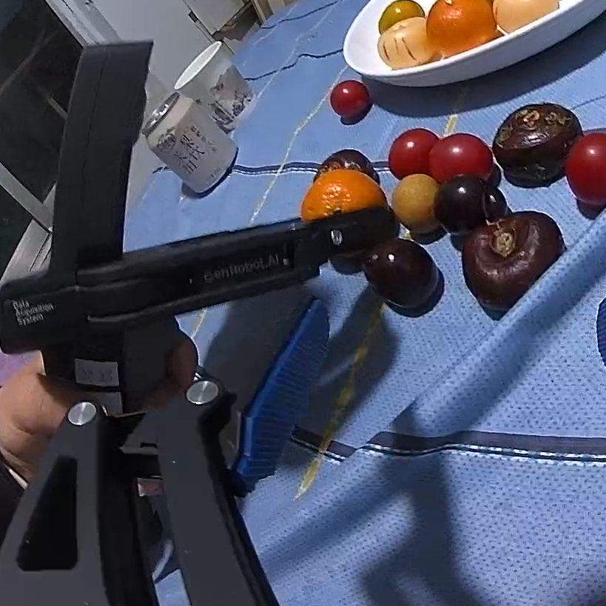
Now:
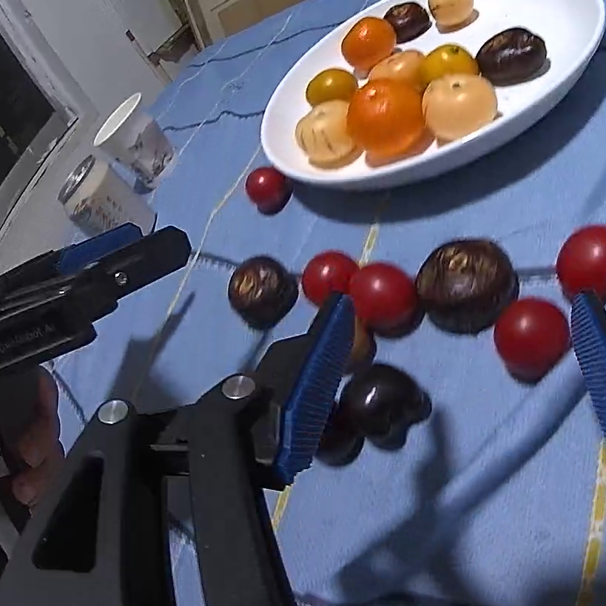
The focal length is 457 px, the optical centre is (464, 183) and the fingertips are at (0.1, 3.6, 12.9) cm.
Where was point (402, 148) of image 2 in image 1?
[476, 47]
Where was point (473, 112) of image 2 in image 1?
[538, 7]
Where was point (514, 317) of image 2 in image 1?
[584, 148]
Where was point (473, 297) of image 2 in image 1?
[545, 142]
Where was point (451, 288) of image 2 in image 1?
[525, 137]
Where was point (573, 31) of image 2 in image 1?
out of view
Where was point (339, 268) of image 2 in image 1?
[422, 141]
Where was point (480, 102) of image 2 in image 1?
[544, 0]
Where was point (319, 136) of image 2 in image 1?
[400, 44]
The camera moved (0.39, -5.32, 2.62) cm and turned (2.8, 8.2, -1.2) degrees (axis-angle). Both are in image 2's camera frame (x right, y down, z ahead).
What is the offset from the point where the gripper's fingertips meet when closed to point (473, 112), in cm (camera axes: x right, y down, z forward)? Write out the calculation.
Match in image 1: (538, 7)
Lens distortion: too large to triangulate
Depth by eye ~ 23.9 cm
Right of the camera = (x - centre x) * depth / focal length = (473 - 464) * 23.9 / 457 = 0.5 cm
Down from the camera = (y - centre y) * depth / focal length = (112 - 183) * 23.9 / 457 = -3.7 cm
Offset = (right, down, depth) - fingertips = (0.5, -3.7, 23.9) - (0.1, 3.6, 12.9) = (0.4, -7.3, 11.0) cm
Between the fingers? no
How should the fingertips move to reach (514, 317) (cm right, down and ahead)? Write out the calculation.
Match in image 1: (584, 148)
Lens distortion: small
Without the rotation = (584, 148) rotated by (-2.8, -8.2, 1.2) degrees = (516, 173)
Disparity in y = 173 - 317 = -144 px
Pixels from centre = 173 - 183 = -10 px
Depth = (focal length * move down - pixels from centre * move ahead) / disparity = (457 * (-5.32) - (-10) * 2.62) / (-144) = (-2431.24 - (-26.2)) / (-144) = -2405.04 / (-144) = 16.7 cm
Right of the camera ~ 1.9 cm
Down from the camera ~ 5.1 cm
Offset = (right, down, depth) - fingertips = (1.9, 5.1, 16.7) - (0.1, 3.6, 12.9) = (1.8, 1.5, 3.8) cm
Between the fingers? no
